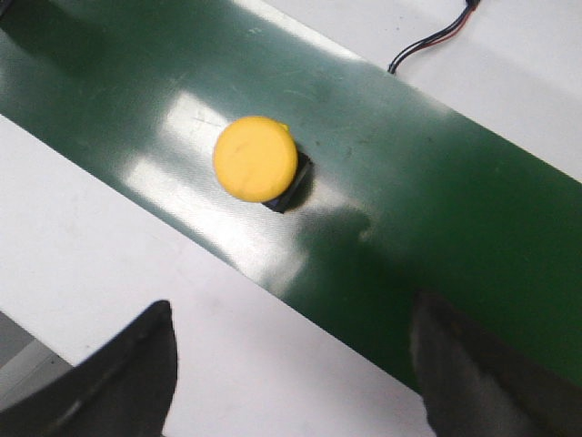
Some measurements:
the yellow cap at (255, 150) breadth ... 1.5in
